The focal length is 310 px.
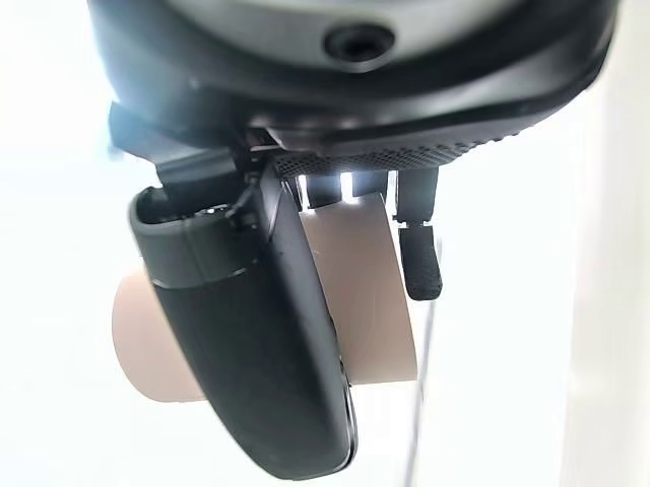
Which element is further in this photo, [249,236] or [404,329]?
[404,329]

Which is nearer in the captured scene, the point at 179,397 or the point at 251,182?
the point at 251,182

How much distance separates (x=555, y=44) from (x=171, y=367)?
5.52 inches

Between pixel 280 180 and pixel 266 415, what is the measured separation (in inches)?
2.42

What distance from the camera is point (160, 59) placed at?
47mm

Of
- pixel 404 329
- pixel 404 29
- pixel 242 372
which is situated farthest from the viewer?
pixel 404 329

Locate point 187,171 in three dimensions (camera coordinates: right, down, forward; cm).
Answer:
(-2.6, -1.6, 5.9)

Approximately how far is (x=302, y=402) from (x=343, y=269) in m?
0.043

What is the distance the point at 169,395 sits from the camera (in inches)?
4.90

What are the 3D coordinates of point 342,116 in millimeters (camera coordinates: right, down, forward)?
(4, -26, 56)

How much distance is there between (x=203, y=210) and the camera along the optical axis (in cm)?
6.3

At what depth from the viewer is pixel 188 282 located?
0.210 feet

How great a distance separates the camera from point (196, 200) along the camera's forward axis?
6.2 cm

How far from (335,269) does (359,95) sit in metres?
0.060

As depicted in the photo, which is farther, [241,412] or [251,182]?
[241,412]

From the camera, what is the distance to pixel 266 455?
87 mm

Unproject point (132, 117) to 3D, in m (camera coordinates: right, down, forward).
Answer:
(-0.033, -0.024, 0.054)

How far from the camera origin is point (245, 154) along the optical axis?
6.0 centimetres

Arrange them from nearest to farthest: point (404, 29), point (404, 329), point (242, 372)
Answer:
point (404, 29)
point (242, 372)
point (404, 329)

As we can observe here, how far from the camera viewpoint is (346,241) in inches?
4.18

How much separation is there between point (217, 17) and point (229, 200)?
0.097 ft

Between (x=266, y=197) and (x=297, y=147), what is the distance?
1.2 cm

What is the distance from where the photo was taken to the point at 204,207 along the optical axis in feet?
0.207
